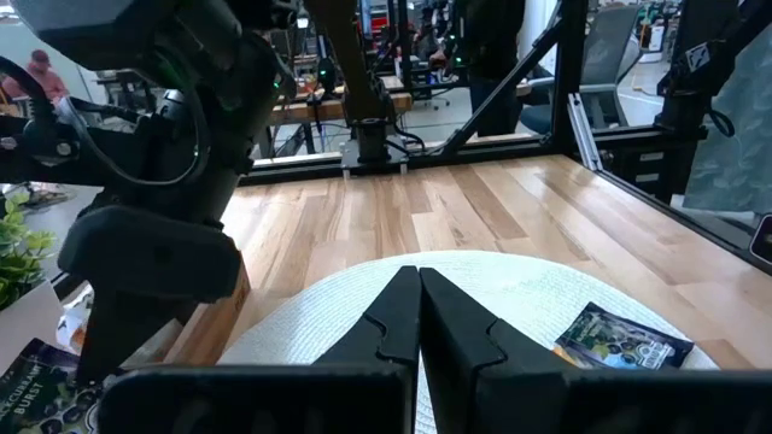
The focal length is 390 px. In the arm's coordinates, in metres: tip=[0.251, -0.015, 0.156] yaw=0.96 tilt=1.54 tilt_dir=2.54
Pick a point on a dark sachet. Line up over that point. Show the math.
Dark sachet: pixel (626, 338)
Where the gripper would land: below the picture
Error right in the picture ≈ 0.158 m
Error up in the picture ≈ 0.151 m
Picture right, in the arm's axes = (cos(yaw), sin(yaw)) = (cos(0.96), sin(0.96)) = (0.574, 0.819)
Picture up, in the arm's axes = (-sin(yaw), cos(yaw)) = (-0.819, 0.574)
Move = error right * picture right + error up * picture up = 0.158 * (0.574, 0.819) + 0.151 * (-0.819, 0.574) = (-0.033, 0.216) m
Goal = tip + move = (0.251, -0.015) + (-0.033, 0.216) = (0.218, 0.201) m
Length of the move = sqrt((-0.033)^2 + 0.216^2) = 0.219 m
Lined up before moving (within 0.02 m)? 0.219 >= 0.02, so no
